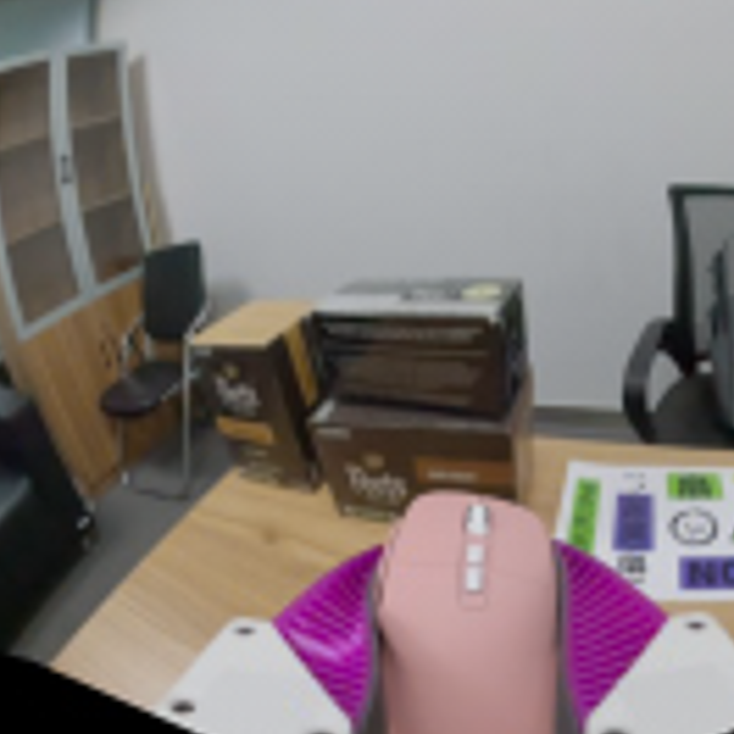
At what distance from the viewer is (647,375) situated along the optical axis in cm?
73.4

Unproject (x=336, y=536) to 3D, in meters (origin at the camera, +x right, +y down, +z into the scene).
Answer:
(-0.028, 0.135, 0.376)

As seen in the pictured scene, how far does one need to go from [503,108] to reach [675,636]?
152.0 centimetres

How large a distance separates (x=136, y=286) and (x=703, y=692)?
7.665 feet

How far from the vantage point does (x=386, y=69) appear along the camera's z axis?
4.598ft

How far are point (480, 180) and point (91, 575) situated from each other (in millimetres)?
1911

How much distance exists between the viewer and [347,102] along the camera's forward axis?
1520mm

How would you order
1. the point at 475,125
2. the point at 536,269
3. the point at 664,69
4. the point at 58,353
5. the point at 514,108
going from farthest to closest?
the point at 58,353 → the point at 536,269 → the point at 475,125 → the point at 514,108 → the point at 664,69

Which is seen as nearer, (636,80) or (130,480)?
(636,80)

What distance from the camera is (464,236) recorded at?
1546 millimetres

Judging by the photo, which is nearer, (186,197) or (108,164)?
(108,164)

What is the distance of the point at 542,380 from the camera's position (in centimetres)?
164.4

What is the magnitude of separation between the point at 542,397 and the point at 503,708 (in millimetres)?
1683

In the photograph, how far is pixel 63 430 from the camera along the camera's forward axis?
5.614ft

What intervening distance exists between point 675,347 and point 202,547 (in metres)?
1.00

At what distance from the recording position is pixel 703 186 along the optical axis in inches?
32.72

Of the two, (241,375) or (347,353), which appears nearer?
(347,353)

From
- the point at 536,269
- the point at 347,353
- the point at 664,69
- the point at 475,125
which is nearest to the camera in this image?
the point at 347,353

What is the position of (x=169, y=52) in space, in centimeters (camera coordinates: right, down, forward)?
(-100.1, -141.2, 175.3)

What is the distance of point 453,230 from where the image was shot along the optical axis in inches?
61.33

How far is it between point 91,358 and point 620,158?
6.930 feet

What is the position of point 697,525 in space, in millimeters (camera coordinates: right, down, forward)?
(236, 120, 283)

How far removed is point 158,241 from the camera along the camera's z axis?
213.9 centimetres
